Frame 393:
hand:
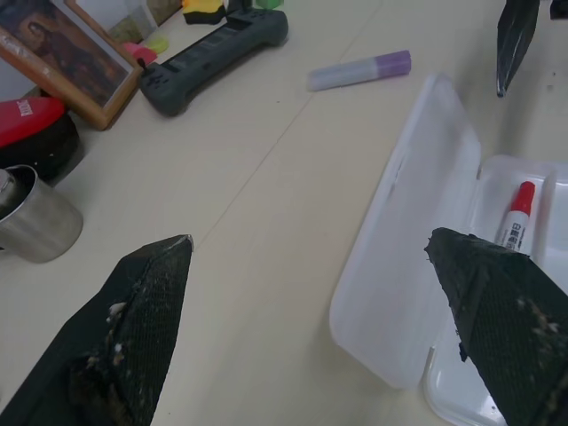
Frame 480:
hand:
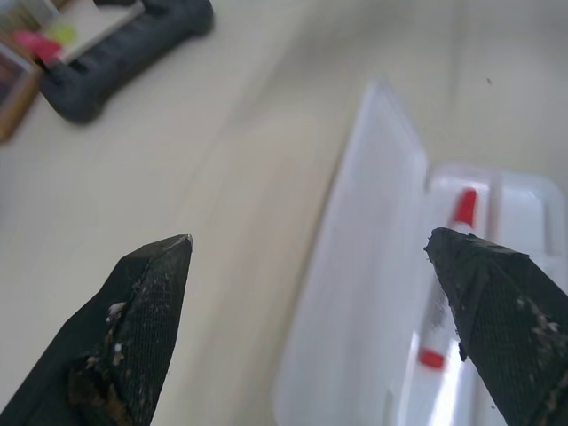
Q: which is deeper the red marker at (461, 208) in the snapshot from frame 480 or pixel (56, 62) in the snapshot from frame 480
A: pixel (56, 62) in the snapshot from frame 480
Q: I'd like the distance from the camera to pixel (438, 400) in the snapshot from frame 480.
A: around 20 cm
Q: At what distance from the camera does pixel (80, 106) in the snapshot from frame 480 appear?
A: around 35 cm
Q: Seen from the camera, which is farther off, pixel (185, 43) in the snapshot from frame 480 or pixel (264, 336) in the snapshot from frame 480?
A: pixel (185, 43) in the snapshot from frame 480
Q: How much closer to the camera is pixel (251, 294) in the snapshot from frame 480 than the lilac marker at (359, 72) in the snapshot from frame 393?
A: 13 cm
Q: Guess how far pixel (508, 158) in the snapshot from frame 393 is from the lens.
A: around 28 cm
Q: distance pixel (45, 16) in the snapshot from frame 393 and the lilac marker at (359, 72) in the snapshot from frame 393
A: around 38 cm
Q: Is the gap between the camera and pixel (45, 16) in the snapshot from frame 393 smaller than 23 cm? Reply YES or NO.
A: NO
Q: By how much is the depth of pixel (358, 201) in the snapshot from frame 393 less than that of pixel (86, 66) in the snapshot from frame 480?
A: 8 cm
